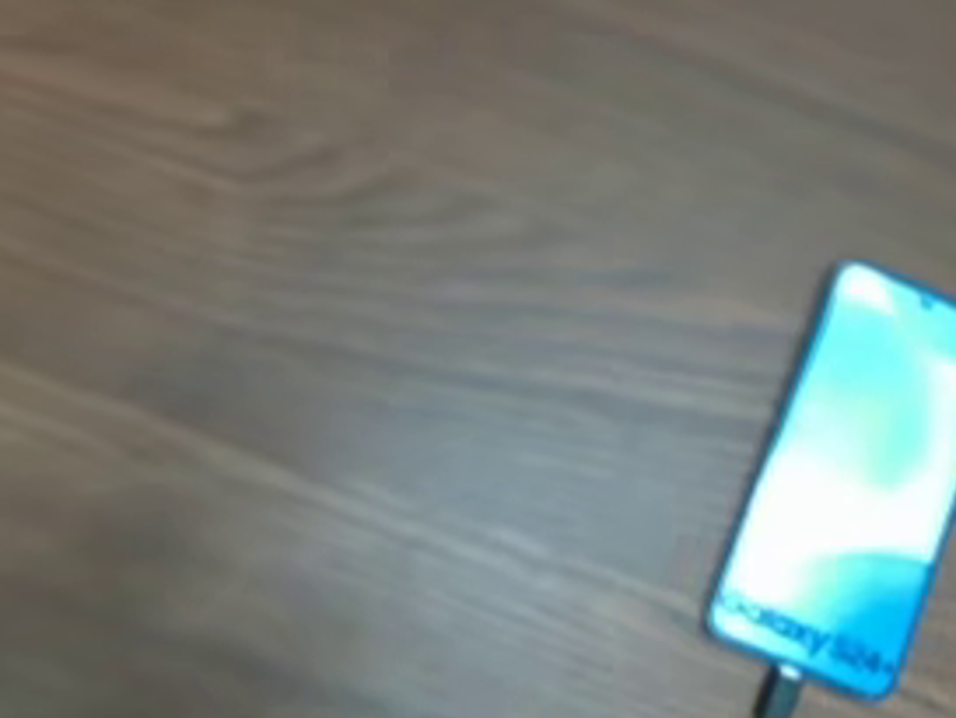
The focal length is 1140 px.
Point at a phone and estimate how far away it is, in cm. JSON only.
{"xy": [873, 446], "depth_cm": 43.5}
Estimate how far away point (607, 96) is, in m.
0.45
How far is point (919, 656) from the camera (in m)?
0.43
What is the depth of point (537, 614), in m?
0.42
